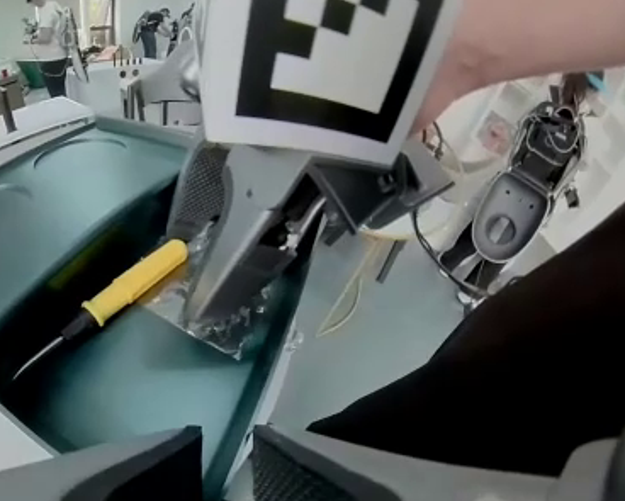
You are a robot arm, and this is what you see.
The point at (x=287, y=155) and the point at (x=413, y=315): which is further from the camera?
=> The point at (x=413, y=315).
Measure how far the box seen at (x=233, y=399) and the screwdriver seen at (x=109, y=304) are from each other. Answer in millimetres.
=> 102 mm.
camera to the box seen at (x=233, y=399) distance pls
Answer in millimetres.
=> 135 mm.
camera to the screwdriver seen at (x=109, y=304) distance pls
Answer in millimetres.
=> 125 mm.
